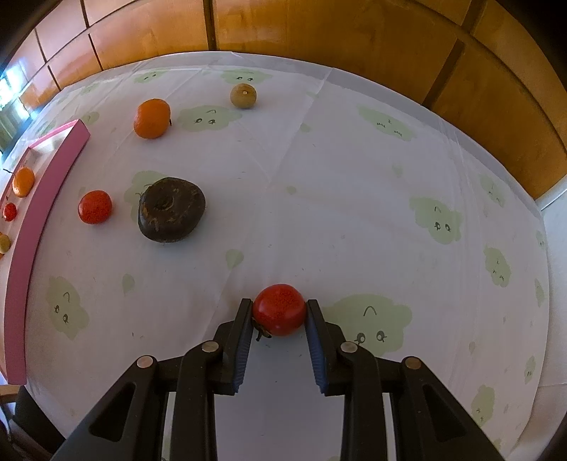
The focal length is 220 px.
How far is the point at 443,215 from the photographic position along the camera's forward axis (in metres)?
0.155

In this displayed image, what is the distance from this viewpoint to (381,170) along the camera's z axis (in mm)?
164

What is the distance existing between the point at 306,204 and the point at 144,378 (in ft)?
0.443

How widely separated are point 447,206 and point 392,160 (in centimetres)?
7.0

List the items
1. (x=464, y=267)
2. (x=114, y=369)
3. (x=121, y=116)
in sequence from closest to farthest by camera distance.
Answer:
(x=114, y=369), (x=464, y=267), (x=121, y=116)

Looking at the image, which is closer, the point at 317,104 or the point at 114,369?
the point at 114,369

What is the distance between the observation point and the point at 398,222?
14.8cm

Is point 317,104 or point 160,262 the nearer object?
point 160,262

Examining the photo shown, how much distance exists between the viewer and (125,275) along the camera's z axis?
12.1 centimetres

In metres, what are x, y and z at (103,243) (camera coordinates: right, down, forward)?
(-0.133, -0.004, 0.126)

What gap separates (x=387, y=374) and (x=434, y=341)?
0.090 meters

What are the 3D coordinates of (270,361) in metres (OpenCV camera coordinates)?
(-0.005, 0.064, 0.111)

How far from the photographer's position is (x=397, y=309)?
126 millimetres

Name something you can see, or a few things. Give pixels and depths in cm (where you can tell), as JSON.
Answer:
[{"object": "wooden wall panels", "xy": [319, 28]}, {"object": "tan round fruit", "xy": [243, 95], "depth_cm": 16.5}, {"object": "loose red tomato", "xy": [95, 207], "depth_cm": 11.6}, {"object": "cloud-printed tablecloth", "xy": [354, 198], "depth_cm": 15.2}]

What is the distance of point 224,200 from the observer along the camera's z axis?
144 mm

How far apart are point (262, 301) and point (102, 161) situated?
208mm

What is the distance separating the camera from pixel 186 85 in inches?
7.70

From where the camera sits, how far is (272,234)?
13.8 centimetres
